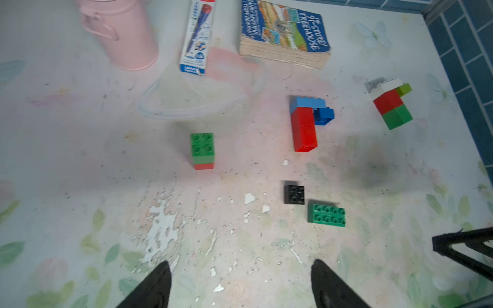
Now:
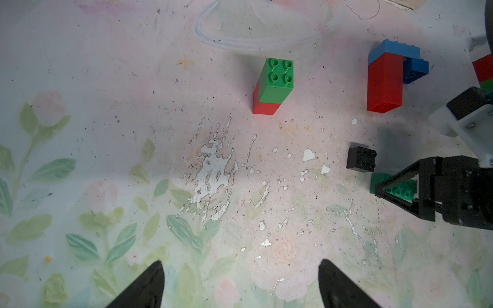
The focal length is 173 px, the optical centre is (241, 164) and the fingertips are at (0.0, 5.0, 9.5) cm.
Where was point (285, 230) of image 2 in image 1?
[235, 272]
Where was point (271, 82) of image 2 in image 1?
[195, 153]
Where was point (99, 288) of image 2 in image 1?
out of view
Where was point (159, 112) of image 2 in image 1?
[108, 183]
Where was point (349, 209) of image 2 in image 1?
[292, 240]
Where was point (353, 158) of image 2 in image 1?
[287, 195]
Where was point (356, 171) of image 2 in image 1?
[292, 205]
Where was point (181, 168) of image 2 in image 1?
[132, 231]
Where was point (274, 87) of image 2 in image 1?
[198, 157]
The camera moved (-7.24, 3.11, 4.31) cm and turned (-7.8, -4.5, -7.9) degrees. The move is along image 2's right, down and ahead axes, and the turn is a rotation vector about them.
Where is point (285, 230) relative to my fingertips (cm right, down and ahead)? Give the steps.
In image 1: (235, 272)
Lens distortion: small
Without the rotation = (235, 272) rotated by (7.8, 4.5, 7.9) degrees = (236, 241)
Parallax in x = 236 − 285 = -49 px
Pixels from centre = 236 − 241 = -5 px
Depth = (focal length × move right − pixels from centre × move ahead) ÷ parallax = (173 × (-7.24) − (-5) × 4.31) ÷ (-49) = (-1252.52 − (-21.55)) ÷ (-49) = -1230.97 ÷ (-49) = 25.1 cm
Right of the camera ≈ 6.4 cm
Down from the camera ≈ 9.0 cm
Offset = (right, down, depth) − fingertips = (6.4, 9.0, 25.1) − (0.0, 5.0, 9.5) = (6.4, 4.0, 15.6) cm
Between the fingers? no
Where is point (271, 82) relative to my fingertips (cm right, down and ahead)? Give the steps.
In image 1: (195, 153)
Lens distortion: small
Without the rotation = (195, 153) rotated by (7.8, 4.5, 7.9) degrees = (212, 124)
Parallax in x = 212 − 271 = -59 px
Pixels from centre = 212 − 241 = -29 px
Depth = (focal length × move right − pixels from centre × move ahead) ÷ parallax = (173 × (-7.24) − (-29) × 4.31) ÷ (-59) = (-1252.52 − (-124.99)) ÷ (-59) = -1127.53 ÷ (-59) = 19.1 cm
Right of the camera ≈ 3.3 cm
Down from the camera ≈ -8.5 cm
Offset = (right, down, depth) − fingertips = (3.3, -8.5, 19.1) − (0.0, 5.0, 9.5) = (3.3, -13.5, 9.6) cm
Between the fingers? no
